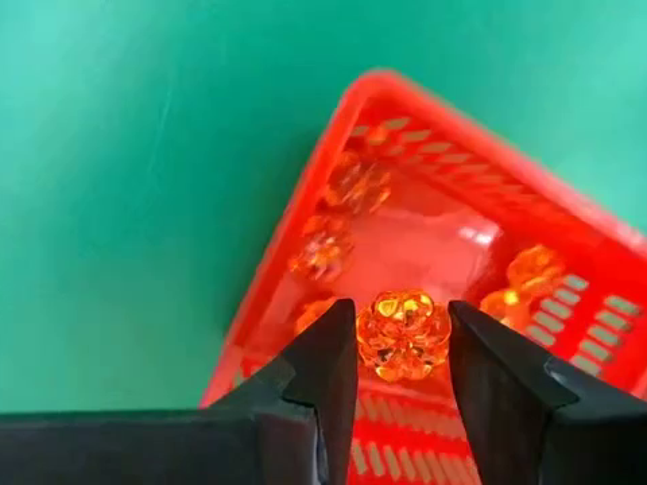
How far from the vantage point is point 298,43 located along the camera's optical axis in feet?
0.479

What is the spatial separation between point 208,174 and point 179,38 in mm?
42

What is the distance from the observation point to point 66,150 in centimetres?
13.9

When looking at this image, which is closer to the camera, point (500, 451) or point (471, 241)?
point (500, 451)

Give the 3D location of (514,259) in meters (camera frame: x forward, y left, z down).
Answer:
(0.183, -0.083, 0.007)

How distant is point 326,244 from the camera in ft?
0.513

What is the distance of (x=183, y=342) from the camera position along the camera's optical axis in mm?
165

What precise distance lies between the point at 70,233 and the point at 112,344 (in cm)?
4.1

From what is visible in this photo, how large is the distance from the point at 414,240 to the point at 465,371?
84mm

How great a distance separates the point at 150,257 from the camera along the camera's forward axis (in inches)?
6.02

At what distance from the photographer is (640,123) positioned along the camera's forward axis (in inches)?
7.54

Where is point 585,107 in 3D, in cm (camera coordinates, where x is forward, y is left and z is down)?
(17.7, -11.3, -5.8)

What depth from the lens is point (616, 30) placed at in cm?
17.3

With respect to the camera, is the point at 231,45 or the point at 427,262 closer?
the point at 231,45

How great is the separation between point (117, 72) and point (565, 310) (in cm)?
18.8

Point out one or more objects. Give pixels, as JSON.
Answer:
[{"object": "pumpkin trinket", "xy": [402, 336]}]

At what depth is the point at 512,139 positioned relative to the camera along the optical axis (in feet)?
0.569
